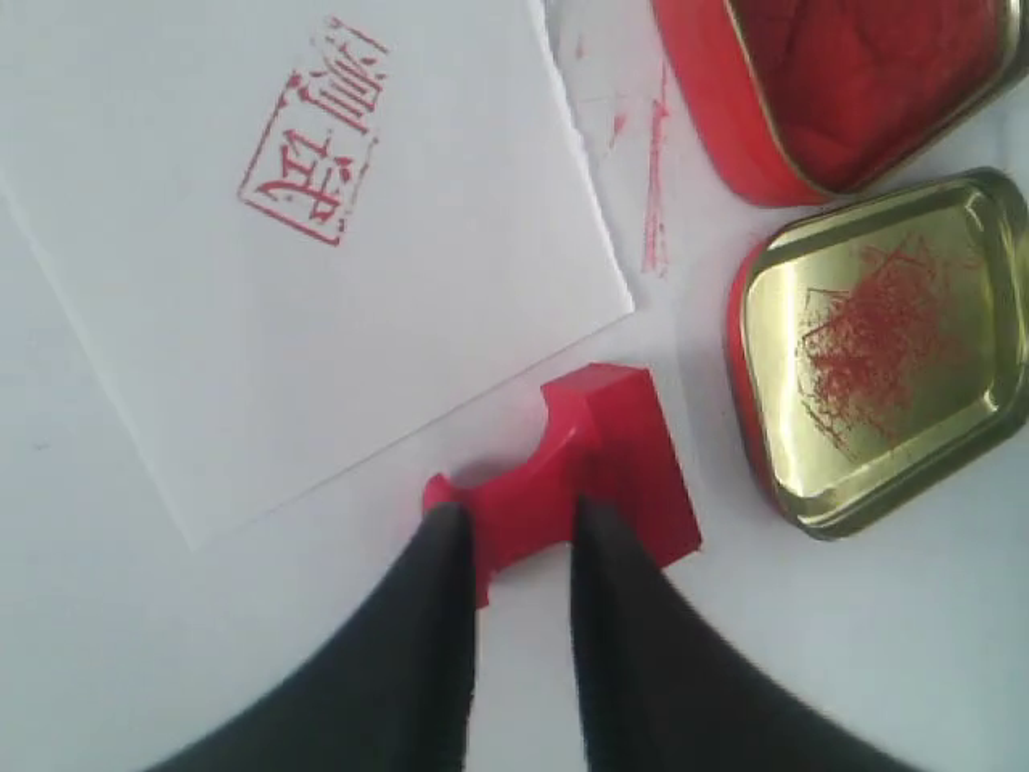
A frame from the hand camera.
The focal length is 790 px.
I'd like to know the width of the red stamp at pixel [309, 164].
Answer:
Probably around 1.9 centimeters.
